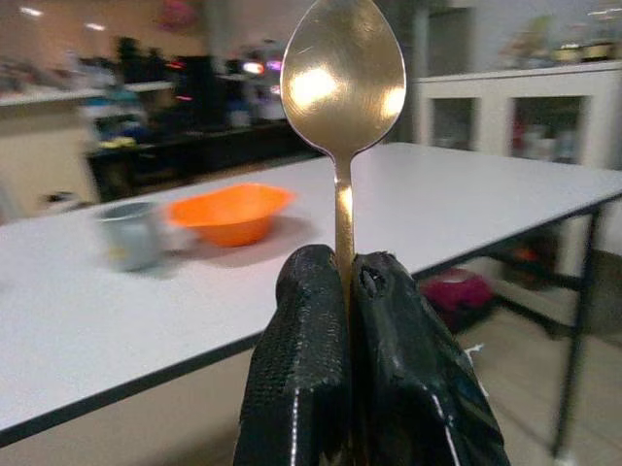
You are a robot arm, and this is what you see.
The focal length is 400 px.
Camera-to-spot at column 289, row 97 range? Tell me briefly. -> About 12.3 centimetres.
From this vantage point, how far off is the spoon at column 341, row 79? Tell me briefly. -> Its depth is about 12.1 centimetres.
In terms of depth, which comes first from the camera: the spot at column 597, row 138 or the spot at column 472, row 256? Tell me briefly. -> It's the spot at column 472, row 256.
